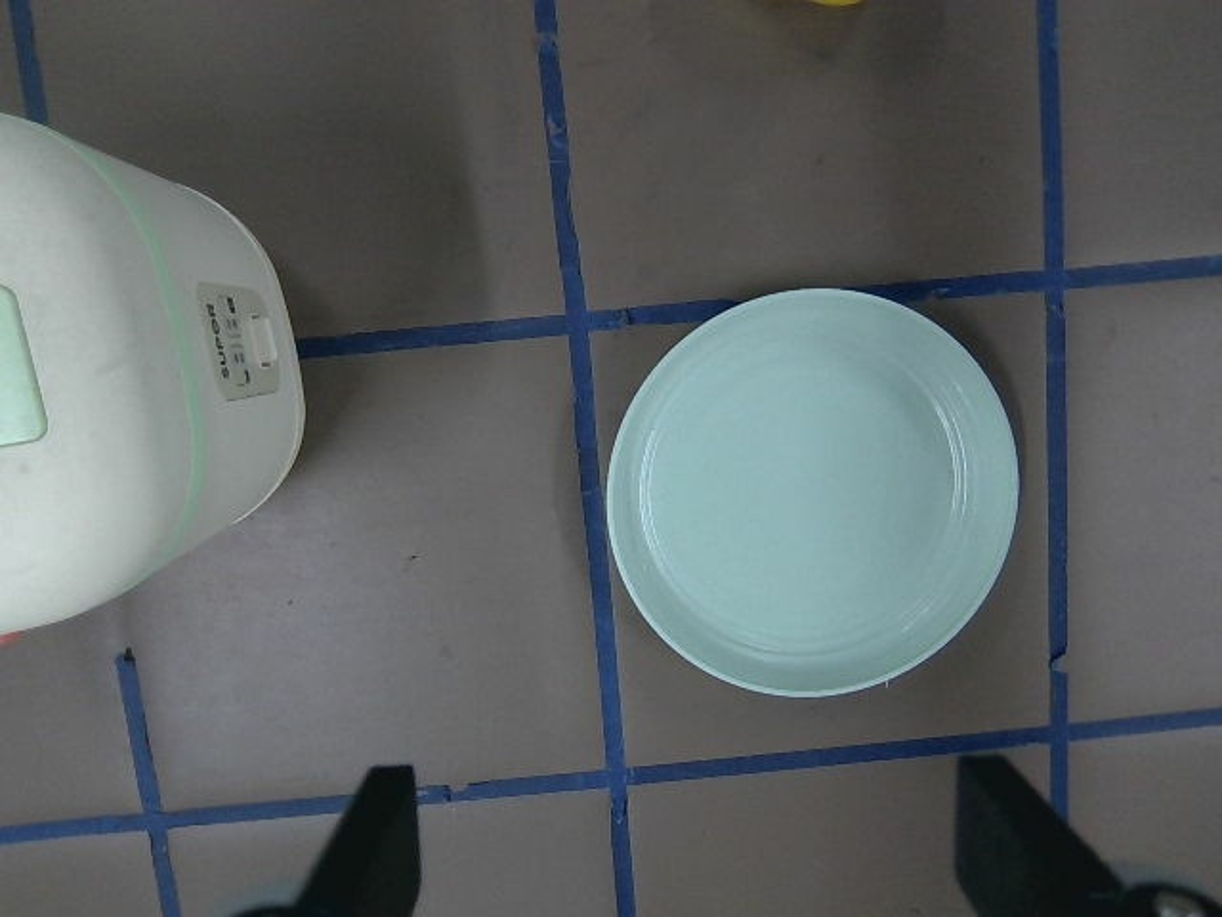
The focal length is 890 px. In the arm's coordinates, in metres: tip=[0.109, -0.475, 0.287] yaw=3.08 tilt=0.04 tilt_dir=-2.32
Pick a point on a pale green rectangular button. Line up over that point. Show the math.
Pale green rectangular button: at (23, 419)
Spot straight below the gripper: (627, 529)
Offset right in the picture ≈ -0.179 m
Offset up in the picture ≈ 0.065 m
Picture right, in the arm's axes = (cos(yaw), sin(yaw)) = (cos(3.08), sin(3.08)) = (-0.998, 0.062)
Picture up, in the arm's axes = (-sin(yaw), cos(yaw)) = (-0.062, -0.998)
Move = offset right * picture right + offset up * picture up = -0.179 * (-0.998, 0.062) + 0.065 * (-0.062, -0.998) = (0.175, -0.076) m
New position = tip + move = (0.109, -0.475) + (0.175, -0.076) = (0.284, -0.551) m
Distance to move = sqrt(0.175^2 + (-0.076)^2) = 0.191 m
Lined up before the move (within 0.02 m)? 0.191 >= 0.02, so no
